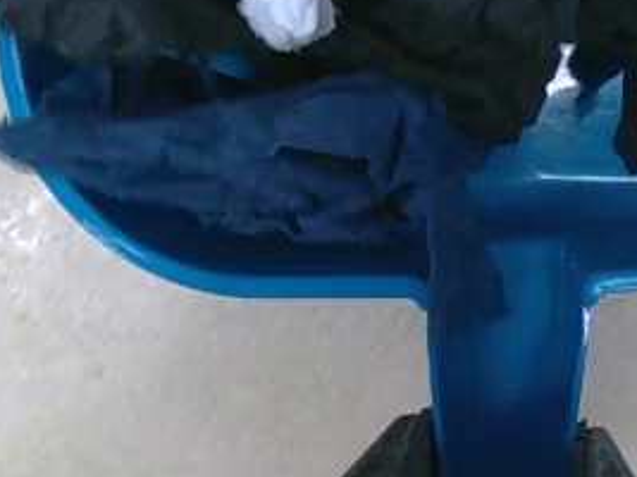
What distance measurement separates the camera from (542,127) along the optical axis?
0.14 m

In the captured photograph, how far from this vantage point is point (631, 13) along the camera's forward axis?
4.34 inches

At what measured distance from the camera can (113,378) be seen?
175 millimetres

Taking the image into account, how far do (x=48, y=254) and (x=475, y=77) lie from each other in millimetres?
82

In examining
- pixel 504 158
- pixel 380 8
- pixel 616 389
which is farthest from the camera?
pixel 616 389

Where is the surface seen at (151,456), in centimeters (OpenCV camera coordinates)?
(-2.6, 3.6, 17.8)

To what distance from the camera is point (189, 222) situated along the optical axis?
0.13 meters

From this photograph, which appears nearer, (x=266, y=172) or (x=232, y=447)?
(x=266, y=172)

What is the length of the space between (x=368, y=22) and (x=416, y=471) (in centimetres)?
5.3

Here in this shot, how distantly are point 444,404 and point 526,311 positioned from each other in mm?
16

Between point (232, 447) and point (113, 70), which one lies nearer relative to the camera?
point (113, 70)

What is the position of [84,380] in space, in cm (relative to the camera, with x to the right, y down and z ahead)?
(-3.6, 2.3, 17.6)

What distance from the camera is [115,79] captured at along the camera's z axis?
0.12 metres

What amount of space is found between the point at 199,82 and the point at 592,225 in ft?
0.17

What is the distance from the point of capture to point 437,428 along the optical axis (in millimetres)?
130

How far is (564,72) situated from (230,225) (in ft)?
0.15

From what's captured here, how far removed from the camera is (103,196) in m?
0.13

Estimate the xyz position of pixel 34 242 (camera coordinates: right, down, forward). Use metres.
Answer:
(-0.042, 0.001, 0.171)

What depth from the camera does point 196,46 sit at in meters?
0.11

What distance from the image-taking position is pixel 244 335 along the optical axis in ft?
0.56

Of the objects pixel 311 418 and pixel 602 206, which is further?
pixel 311 418

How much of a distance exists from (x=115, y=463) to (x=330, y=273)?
7.0cm

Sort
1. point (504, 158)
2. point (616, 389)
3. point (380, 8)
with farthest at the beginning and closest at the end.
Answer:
1. point (616, 389)
2. point (504, 158)
3. point (380, 8)
